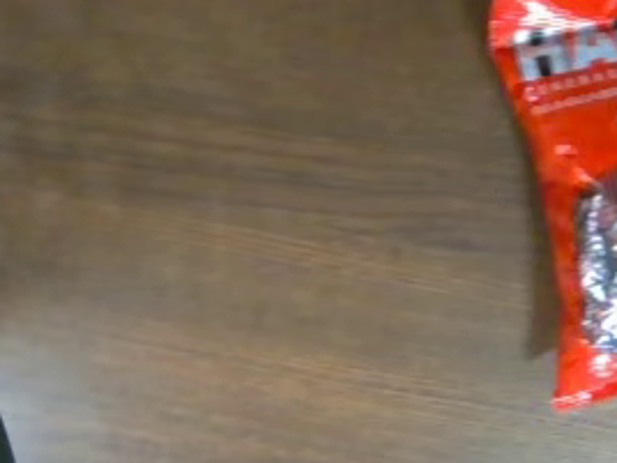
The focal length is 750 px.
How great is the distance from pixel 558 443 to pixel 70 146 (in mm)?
232

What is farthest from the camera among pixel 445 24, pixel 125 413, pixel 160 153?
pixel 125 413

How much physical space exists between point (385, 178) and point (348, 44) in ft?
0.18

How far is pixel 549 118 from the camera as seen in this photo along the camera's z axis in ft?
0.84

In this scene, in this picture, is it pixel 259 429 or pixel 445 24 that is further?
pixel 259 429

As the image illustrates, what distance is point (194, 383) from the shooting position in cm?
31.8

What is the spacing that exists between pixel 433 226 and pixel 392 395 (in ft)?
0.24

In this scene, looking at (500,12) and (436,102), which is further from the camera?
(436,102)

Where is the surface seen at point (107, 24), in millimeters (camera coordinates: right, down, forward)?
(-77, -80, 292)

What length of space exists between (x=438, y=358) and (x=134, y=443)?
0.13 meters

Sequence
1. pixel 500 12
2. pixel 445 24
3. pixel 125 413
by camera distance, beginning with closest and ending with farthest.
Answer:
pixel 500 12
pixel 445 24
pixel 125 413

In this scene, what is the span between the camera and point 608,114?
0.818ft

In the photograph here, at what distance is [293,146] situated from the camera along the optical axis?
294 millimetres

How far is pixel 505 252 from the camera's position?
295 mm

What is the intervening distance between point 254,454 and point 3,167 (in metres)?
0.15

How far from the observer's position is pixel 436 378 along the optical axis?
30.8 centimetres

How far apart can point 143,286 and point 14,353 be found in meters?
0.06

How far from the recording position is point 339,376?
0.31 metres

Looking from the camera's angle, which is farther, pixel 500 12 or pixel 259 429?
pixel 259 429

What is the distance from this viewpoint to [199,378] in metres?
0.32

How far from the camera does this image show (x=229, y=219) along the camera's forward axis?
30.3 cm

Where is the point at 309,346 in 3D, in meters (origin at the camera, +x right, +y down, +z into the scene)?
(0.001, 0.046, 0.311)

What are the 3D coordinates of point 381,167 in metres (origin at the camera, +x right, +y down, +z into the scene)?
(0.029, -0.026, 0.293)
